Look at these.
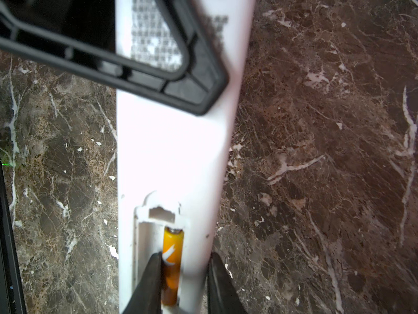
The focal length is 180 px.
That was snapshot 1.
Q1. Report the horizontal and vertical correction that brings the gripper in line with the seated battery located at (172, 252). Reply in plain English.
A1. Just 0.4 centimetres to the left and 1.8 centimetres up.

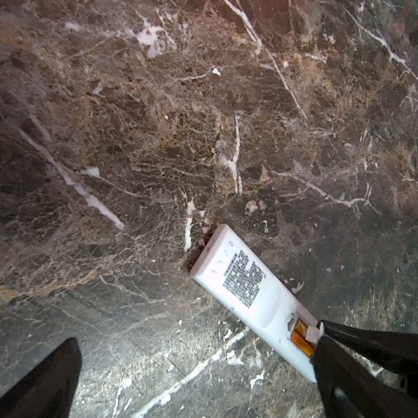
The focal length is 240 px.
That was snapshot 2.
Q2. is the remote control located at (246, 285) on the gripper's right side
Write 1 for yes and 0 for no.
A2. 1

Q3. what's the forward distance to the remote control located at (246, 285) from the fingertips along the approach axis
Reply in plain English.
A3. Approx. 9.5 centimetres.

